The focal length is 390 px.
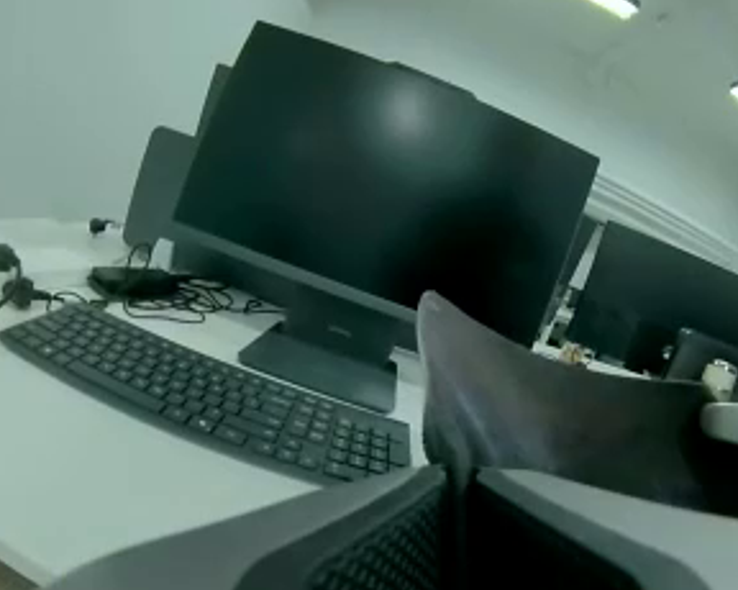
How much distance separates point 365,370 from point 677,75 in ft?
13.30

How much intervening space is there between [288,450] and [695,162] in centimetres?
454.9

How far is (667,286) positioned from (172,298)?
1.16 m

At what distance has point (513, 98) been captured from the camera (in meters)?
3.05

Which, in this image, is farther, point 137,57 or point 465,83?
point 465,83

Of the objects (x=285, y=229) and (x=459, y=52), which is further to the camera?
(x=459, y=52)

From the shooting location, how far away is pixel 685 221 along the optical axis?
299.6 cm

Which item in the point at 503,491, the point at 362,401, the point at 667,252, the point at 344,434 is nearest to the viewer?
the point at 503,491

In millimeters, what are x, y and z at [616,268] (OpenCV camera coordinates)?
(668, -70, 907)

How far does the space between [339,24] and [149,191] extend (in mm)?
3301

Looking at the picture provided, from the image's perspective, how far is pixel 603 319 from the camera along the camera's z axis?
0.93 metres

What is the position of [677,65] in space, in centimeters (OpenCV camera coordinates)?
(269.3, -210.5, 242.1)

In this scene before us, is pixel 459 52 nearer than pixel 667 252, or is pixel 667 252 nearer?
pixel 667 252

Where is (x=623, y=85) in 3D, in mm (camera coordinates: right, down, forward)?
(2430, -2087, 2939)

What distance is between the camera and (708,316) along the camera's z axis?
838 mm

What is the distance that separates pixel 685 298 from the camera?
0.85 metres

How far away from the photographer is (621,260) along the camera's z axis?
901mm

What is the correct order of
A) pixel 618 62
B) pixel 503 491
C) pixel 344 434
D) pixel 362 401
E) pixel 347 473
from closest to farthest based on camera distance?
pixel 503 491 → pixel 347 473 → pixel 344 434 → pixel 362 401 → pixel 618 62

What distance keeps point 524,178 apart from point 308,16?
3.62 m

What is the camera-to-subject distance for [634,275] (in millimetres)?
892

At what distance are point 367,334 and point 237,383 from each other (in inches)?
9.27

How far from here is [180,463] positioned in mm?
289

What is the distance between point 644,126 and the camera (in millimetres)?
2968
